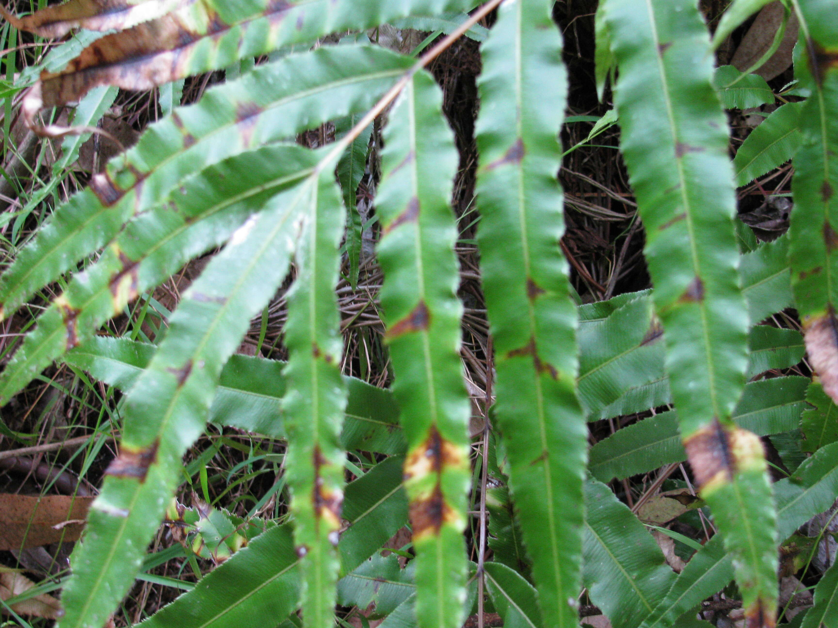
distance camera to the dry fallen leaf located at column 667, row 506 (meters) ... 0.294
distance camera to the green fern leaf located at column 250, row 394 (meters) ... 0.211
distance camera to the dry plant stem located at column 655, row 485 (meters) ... 0.297
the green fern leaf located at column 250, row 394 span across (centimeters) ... 2.0
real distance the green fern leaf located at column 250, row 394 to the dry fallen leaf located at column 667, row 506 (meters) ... 0.171
